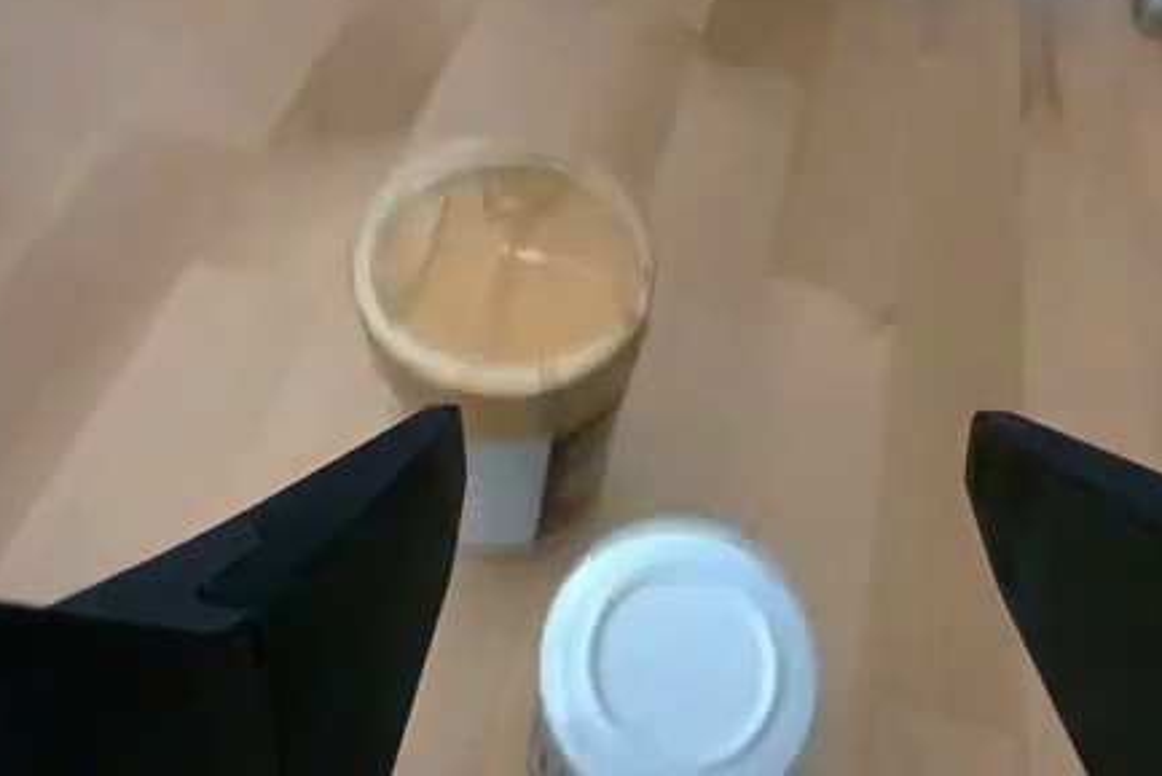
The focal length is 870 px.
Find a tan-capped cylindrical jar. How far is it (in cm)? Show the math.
Pixel: (500, 269)
Endpoints: (361, 311), (625, 380)
Size in pixels = sqrt((625 - 361)**2 + (380 - 311)**2) = 273 px
Physical size ~ 5.1 cm
Distance from the camera = focal length * physical size / size in pixels = 870 * 5.1 / 273 = 16.3 cm
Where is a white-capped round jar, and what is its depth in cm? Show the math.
Pixel: (674, 640)
Endpoints: (540, 647), (811, 647)
Size in pixels = 811 - 540 = 271 px
Physical size ~ 4.3 cm
Distance from the camera = focal length * physical size / size in pixels = 870 * 4.3 / 271 = 13.8 cm
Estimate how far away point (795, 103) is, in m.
0.356
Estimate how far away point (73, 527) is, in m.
0.237
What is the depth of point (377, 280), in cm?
16.3
